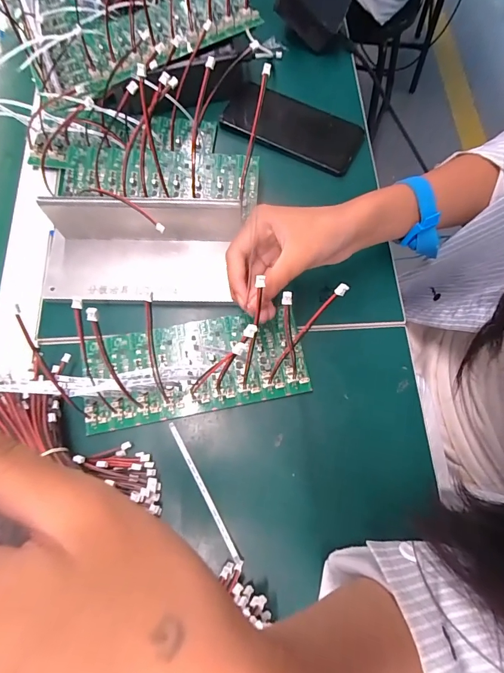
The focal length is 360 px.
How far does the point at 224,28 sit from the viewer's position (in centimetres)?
38.5

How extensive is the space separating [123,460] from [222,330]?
0.139m

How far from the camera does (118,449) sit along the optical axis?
0.990 feet

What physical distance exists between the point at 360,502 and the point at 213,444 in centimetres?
13.0

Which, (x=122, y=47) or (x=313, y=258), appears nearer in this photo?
(x=313, y=258)

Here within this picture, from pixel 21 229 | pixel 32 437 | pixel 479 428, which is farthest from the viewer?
pixel 21 229

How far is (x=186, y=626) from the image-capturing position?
89 mm

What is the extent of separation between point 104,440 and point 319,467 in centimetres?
18.4

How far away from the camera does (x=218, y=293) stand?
0.341m

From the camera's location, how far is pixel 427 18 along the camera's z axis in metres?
1.355

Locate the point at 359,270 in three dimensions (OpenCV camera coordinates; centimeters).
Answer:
(10.4, -6.4, 34.9)

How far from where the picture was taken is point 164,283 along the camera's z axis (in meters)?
0.348

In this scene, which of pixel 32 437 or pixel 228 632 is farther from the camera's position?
pixel 32 437

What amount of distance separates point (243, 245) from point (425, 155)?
145.0 cm

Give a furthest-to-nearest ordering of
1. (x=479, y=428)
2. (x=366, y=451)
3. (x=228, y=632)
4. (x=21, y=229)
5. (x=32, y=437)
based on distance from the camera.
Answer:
(x=21, y=229), (x=479, y=428), (x=366, y=451), (x=32, y=437), (x=228, y=632)

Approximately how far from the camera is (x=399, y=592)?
19.3 centimetres

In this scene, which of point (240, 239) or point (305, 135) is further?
point (305, 135)

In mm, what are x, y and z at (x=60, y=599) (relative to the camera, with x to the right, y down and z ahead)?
(-42, 58, 80)

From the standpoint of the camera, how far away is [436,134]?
1383mm

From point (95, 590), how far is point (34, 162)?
44.3 cm

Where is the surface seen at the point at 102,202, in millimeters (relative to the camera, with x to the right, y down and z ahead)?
(-128, -115, 311)

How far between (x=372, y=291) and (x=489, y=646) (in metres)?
0.261

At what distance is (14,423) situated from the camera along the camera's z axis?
0.278 metres
